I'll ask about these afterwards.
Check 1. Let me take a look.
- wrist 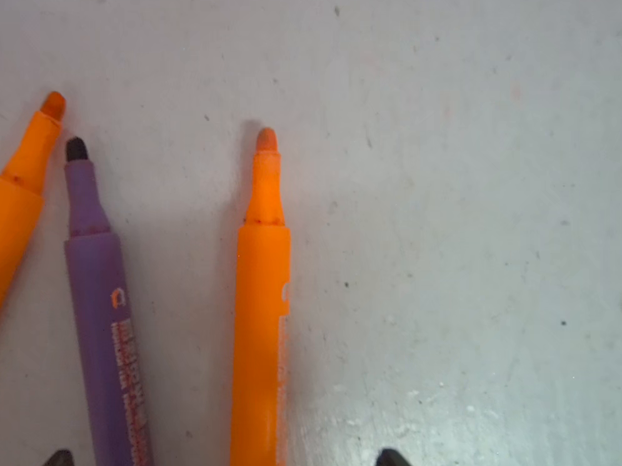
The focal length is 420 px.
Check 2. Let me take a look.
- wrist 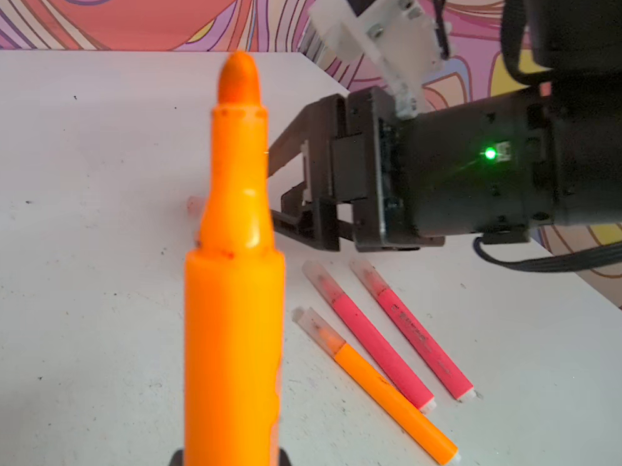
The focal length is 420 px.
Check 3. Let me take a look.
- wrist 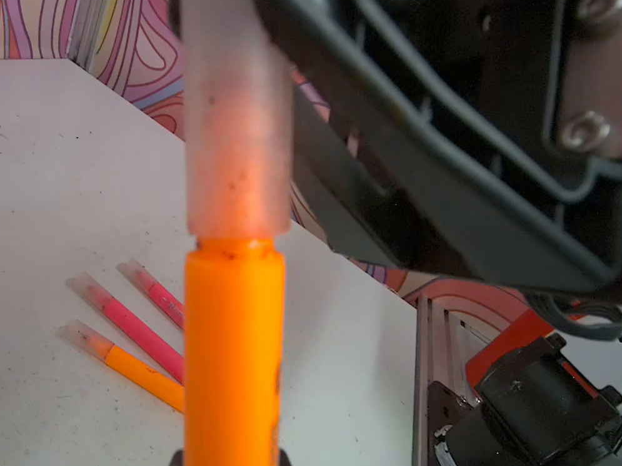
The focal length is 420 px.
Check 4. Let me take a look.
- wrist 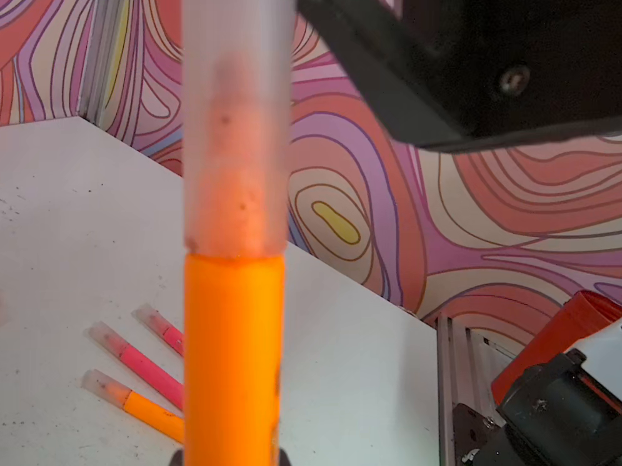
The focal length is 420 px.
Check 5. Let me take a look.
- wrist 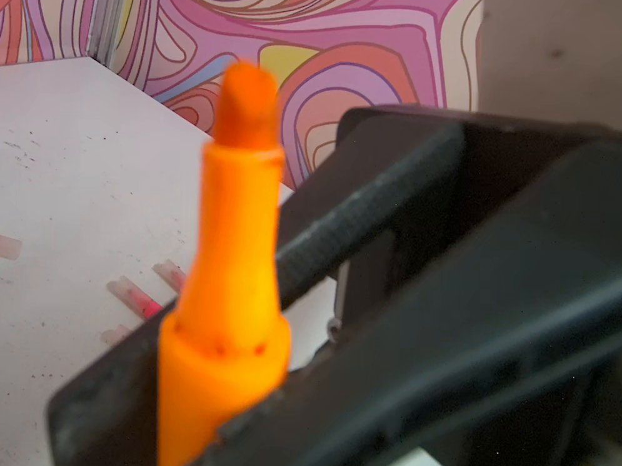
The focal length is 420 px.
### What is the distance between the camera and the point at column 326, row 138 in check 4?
About 0.692 meters from the camera.

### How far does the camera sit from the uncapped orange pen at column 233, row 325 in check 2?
It's 0.059 meters away.

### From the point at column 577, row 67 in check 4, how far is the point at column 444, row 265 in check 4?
It comes to 0.636 meters.

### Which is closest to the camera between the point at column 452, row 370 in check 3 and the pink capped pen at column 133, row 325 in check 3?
The pink capped pen at column 133, row 325 in check 3, it seems.

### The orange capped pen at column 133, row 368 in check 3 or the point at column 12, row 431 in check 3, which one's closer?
It's the point at column 12, row 431 in check 3.

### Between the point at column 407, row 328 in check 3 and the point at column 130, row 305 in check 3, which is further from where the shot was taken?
The point at column 407, row 328 in check 3 is deeper.

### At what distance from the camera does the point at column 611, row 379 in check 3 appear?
Estimated at 0.363 meters.

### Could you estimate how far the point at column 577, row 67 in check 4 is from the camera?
Estimated at 0.094 meters.

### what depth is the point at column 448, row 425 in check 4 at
Maybe 0.502 meters.

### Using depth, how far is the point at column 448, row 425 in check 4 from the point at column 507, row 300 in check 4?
Somewhere around 0.266 meters.

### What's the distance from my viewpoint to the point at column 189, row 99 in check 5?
0.741 meters, roughly.

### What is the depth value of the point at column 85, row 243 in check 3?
Approximately 0.377 meters.

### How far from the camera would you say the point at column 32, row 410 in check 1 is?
0.107 meters from the camera.

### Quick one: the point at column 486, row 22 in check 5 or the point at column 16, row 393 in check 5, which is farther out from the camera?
The point at column 16, row 393 in check 5, by depth.

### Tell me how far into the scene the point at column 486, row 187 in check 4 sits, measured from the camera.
0.661 meters or so.

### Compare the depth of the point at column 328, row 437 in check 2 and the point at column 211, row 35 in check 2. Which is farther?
Probably the point at column 211, row 35 in check 2.

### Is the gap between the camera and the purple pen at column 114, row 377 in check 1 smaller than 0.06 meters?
no

